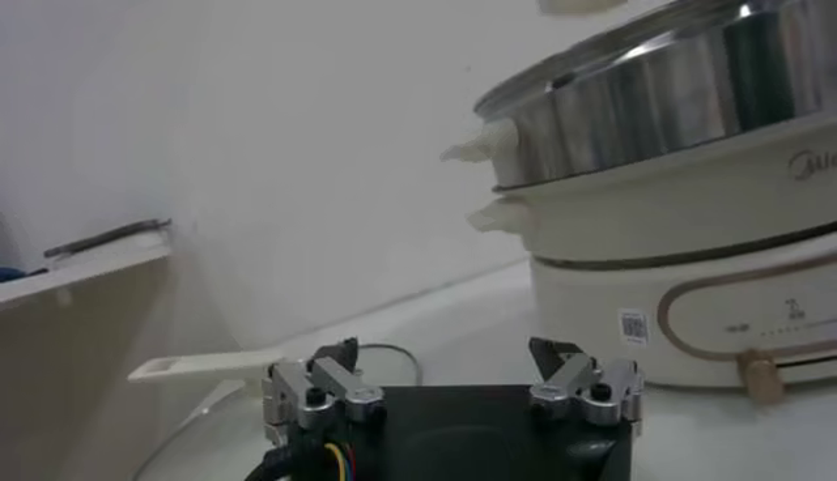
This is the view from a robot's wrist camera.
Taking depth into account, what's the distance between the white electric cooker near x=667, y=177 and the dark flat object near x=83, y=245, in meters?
0.778m
